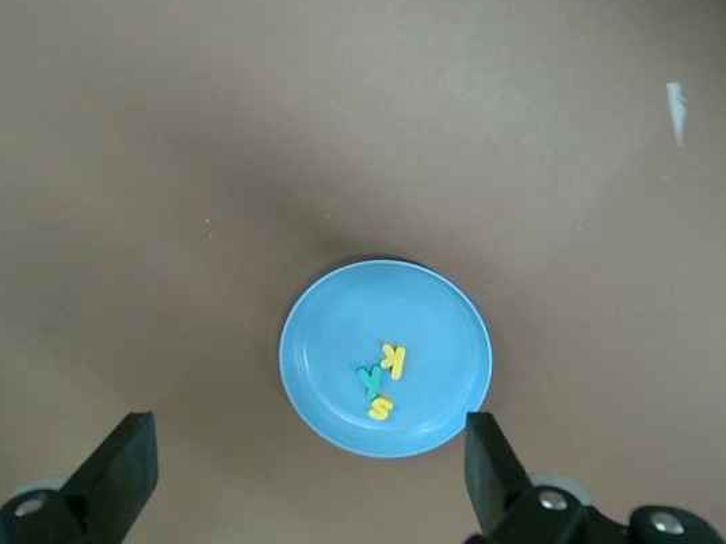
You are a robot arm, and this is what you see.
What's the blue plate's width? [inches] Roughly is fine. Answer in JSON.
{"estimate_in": 8}

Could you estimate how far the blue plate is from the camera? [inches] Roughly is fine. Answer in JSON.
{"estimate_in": 20}

